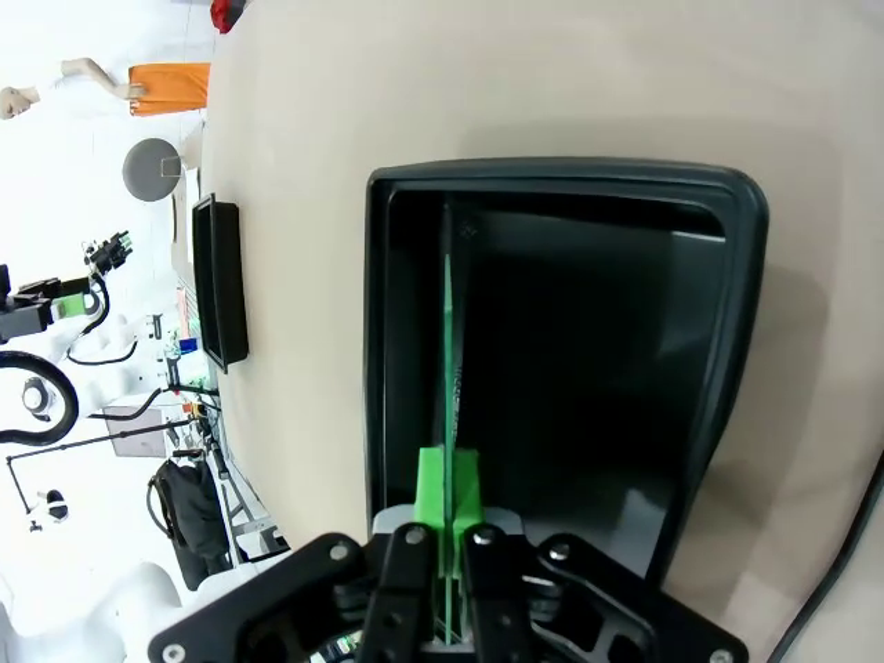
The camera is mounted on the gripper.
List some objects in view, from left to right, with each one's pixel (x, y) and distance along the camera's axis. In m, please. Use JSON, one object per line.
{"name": "round gray stool", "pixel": [152, 169], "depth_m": 1.581}
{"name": "black backpack", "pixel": [194, 524], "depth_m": 1.645}
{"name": "black plastic bin", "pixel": [216, 229], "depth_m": 0.449}
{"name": "black plastic bin", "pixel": [605, 308], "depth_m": 0.138}

